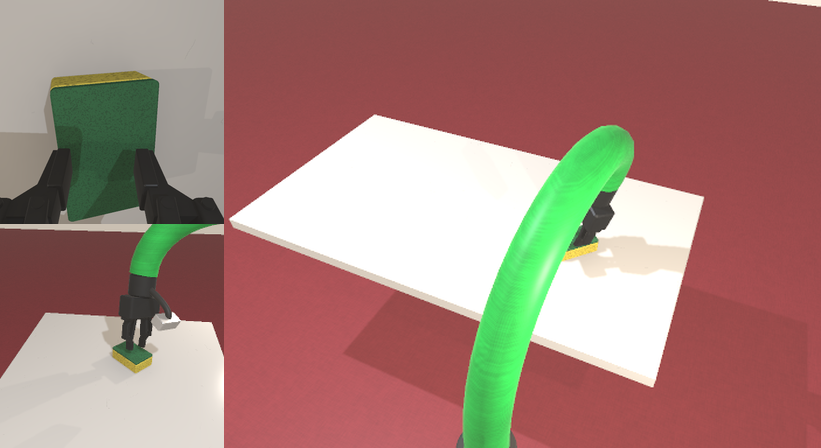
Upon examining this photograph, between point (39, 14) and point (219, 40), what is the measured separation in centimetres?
12.2

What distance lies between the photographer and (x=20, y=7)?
4.07 inches

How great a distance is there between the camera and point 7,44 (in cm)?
10.8

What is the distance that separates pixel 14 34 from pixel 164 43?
0.306 ft

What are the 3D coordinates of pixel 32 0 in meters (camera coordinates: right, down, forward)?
(-0.043, -0.060, 0.104)

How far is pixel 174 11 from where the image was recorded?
0.13 metres

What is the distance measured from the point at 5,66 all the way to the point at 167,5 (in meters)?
0.10

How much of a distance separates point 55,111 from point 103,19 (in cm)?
6.3

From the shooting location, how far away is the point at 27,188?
144 mm

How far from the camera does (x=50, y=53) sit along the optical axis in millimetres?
115

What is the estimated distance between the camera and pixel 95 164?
113 millimetres

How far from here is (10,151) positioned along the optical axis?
0.13m

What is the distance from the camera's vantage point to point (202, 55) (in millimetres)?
143

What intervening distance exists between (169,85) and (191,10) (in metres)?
0.05

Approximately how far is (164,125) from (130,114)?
59mm

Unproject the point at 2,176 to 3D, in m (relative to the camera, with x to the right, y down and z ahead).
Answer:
(-0.077, 0.045, 0.135)

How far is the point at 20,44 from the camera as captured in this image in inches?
4.31

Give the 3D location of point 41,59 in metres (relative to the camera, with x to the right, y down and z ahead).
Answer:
(-0.042, -0.031, 0.115)
